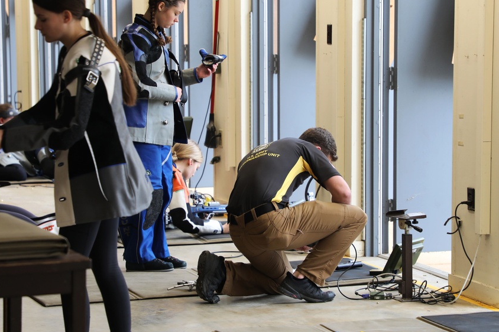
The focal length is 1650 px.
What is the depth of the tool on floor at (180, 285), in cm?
826.6
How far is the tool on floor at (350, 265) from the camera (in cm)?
944.5
